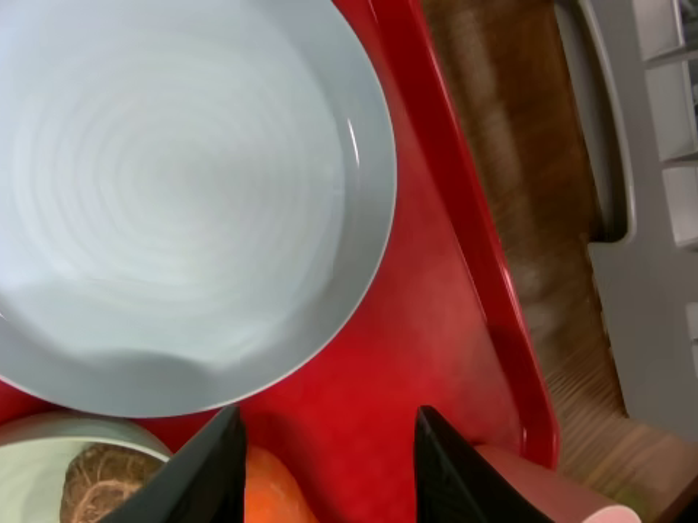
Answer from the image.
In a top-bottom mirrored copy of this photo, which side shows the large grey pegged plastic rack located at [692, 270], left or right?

right

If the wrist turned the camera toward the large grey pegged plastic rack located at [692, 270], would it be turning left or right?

right

